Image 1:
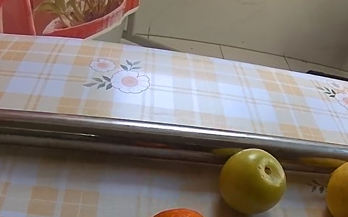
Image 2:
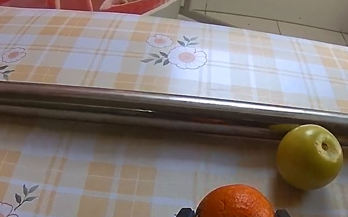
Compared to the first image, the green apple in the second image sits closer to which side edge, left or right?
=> right
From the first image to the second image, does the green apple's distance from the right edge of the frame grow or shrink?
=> shrink
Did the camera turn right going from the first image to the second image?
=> no
